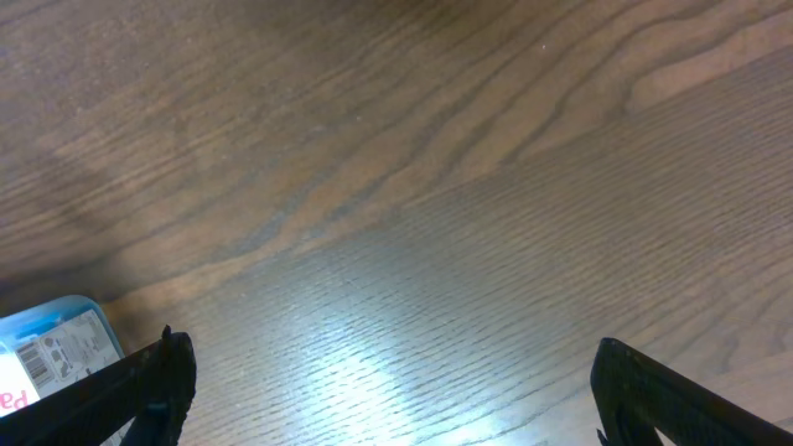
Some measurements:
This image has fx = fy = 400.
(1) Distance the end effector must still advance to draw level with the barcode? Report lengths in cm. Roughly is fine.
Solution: approximately 9 cm
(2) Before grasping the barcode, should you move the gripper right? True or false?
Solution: false
